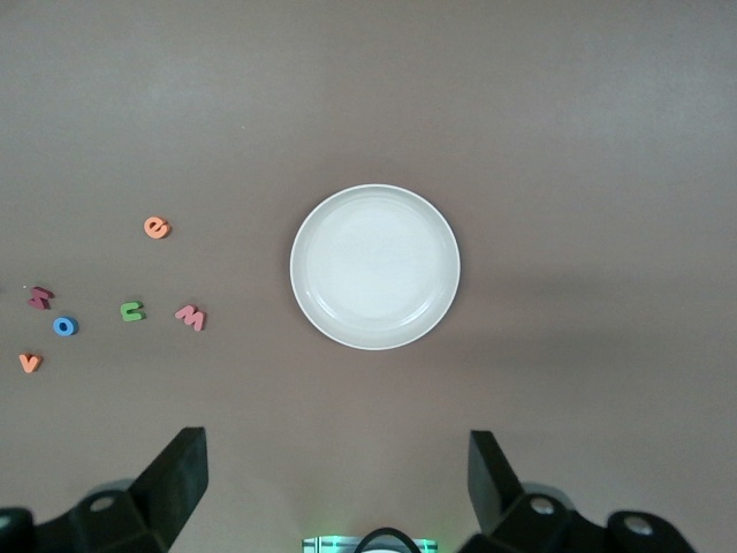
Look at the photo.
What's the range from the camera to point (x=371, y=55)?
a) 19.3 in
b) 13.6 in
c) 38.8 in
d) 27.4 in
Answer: a
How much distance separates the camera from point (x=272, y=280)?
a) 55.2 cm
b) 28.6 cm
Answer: a
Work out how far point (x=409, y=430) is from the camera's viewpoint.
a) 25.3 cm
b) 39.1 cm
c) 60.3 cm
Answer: c
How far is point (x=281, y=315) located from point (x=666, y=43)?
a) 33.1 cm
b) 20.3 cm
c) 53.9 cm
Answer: c
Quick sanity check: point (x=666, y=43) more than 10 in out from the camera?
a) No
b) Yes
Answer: b
